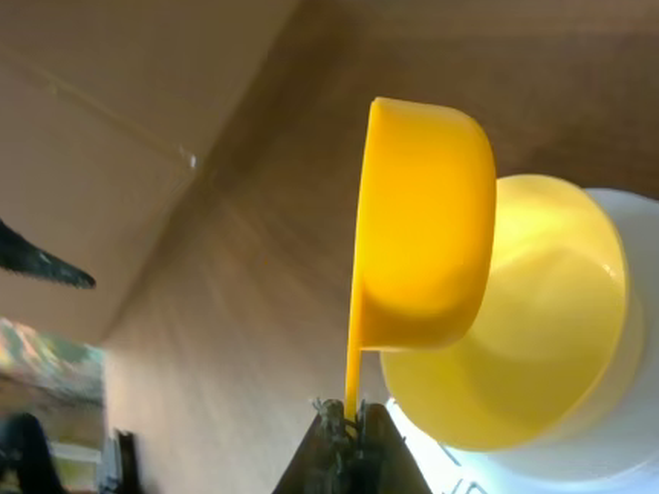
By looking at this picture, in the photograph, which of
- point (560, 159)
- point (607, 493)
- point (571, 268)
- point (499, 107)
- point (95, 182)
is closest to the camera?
point (607, 493)

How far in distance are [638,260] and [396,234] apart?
16.2 centimetres

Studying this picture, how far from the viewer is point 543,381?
0.21 meters

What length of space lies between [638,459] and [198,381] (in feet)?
1.59

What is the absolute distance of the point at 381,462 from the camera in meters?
0.07

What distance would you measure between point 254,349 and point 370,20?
42.7 cm

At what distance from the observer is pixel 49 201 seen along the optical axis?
869 mm

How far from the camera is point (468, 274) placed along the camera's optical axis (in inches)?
3.79

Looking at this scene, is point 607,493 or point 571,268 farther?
point 571,268

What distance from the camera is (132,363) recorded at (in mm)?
775

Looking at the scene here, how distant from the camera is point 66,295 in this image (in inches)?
36.45

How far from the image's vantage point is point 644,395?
0.600 feet

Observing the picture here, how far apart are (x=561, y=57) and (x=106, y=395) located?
79.3 cm

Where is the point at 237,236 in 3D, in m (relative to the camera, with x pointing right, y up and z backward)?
(-0.119, 0.014, -0.662)

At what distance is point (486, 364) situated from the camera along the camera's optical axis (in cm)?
23.9

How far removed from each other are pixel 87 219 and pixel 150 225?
104 mm

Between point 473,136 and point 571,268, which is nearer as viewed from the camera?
point 473,136

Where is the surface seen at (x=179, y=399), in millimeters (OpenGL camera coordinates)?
(-174, -179, -592)

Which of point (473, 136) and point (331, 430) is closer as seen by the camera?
point (331, 430)

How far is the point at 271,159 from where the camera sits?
68.3 cm

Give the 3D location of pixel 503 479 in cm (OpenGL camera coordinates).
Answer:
(8.2, -11.0, -22.9)

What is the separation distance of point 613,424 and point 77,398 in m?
2.97

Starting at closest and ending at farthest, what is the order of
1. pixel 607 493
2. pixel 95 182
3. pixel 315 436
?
1. pixel 315 436
2. pixel 607 493
3. pixel 95 182
